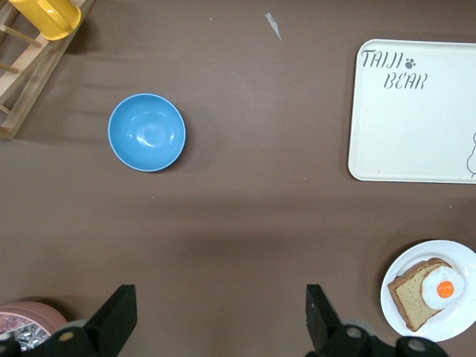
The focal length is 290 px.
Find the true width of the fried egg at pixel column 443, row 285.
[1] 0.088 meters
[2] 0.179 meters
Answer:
1
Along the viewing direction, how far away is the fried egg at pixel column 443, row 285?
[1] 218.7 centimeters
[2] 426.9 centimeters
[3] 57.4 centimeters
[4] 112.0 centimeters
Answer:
3
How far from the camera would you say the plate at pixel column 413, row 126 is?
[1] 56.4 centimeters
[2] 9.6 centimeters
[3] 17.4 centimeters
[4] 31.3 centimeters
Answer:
1
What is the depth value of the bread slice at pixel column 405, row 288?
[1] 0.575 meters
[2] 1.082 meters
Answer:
1
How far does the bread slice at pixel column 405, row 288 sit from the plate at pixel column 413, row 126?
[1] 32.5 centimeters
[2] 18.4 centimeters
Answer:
1
